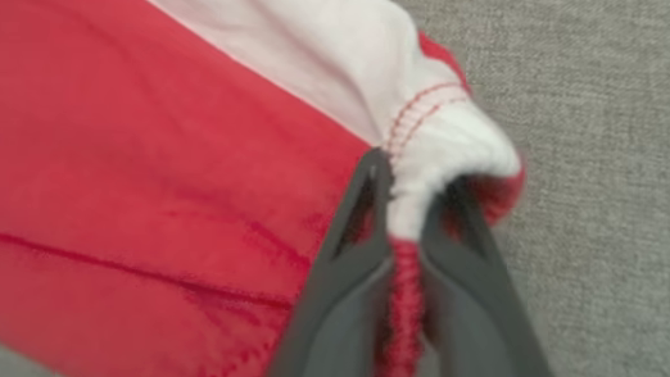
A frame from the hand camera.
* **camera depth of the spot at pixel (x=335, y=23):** 123 mm.
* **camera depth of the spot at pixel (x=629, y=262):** 114 mm.
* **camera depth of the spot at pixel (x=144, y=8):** 146 mm.
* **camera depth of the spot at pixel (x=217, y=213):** 132 mm.
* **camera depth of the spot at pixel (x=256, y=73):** 137 mm.
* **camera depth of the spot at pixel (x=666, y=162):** 118 mm.
